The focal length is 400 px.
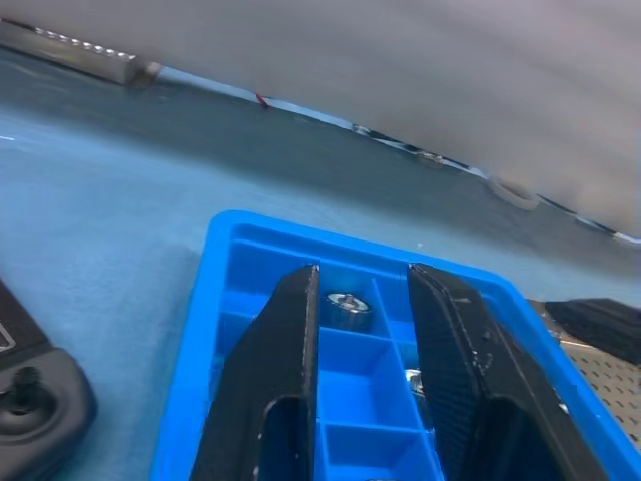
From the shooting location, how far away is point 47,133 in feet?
1.10

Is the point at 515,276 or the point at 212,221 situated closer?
the point at 212,221

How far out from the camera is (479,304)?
0.245 ft

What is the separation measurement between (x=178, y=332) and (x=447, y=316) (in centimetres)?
18.5

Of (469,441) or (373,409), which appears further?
(373,409)

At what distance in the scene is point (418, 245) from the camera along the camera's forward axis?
16.22 inches

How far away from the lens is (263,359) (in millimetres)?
63

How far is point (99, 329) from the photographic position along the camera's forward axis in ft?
0.67

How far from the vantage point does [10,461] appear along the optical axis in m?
0.12

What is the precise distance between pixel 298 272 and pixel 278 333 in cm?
2.5

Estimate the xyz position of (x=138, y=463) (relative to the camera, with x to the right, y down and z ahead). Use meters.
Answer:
(-0.076, 0.093, 0.162)

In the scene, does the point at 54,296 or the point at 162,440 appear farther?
the point at 54,296

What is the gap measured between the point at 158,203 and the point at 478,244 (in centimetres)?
35.6

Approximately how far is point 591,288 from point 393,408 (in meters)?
0.42

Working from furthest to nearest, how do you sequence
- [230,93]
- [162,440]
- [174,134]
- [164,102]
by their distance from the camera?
[230,93] → [164,102] → [174,134] → [162,440]

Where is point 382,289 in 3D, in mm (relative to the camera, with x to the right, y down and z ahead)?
(42, 33, 269)

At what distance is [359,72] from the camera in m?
0.56

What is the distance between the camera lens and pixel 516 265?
458mm

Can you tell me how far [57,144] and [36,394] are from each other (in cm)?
26.2

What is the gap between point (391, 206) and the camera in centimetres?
46.4

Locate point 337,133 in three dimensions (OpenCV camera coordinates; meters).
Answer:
(0.026, -0.165, 0.606)

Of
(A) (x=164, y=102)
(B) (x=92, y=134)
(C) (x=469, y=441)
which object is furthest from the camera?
(A) (x=164, y=102)

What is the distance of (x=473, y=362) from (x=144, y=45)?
1.819 ft
